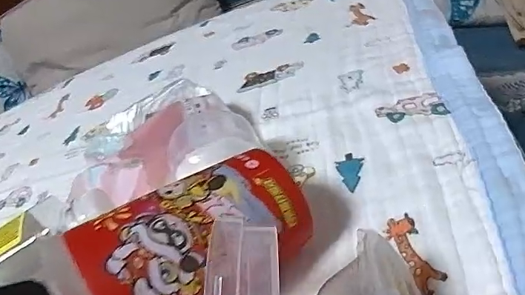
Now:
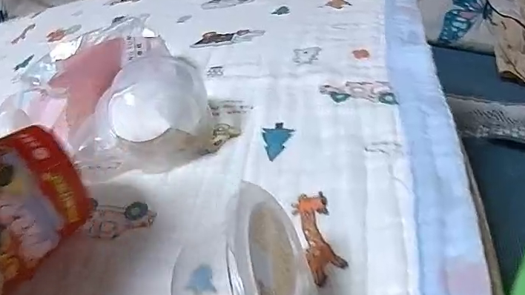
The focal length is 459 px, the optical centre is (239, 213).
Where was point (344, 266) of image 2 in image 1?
[444, 278]
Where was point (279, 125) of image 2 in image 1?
[348, 156]
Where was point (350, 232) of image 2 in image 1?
[442, 246]
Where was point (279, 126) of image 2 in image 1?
[349, 157]
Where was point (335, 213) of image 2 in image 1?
[425, 232]
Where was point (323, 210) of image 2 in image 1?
[413, 231]
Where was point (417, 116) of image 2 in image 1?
[470, 121]
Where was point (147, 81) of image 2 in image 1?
[215, 138]
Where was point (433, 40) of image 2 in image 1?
[445, 23]
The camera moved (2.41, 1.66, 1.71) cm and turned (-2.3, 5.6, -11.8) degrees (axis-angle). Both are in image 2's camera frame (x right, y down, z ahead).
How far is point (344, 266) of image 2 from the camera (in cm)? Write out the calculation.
Same point in image 1: (444, 278)
Lens distortion: too large to triangulate
Depth ≈ 18.6 cm
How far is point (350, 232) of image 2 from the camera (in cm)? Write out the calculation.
Same point in image 1: (442, 246)
Lens distortion: too large to triangulate
Depth ≈ 19.8 cm
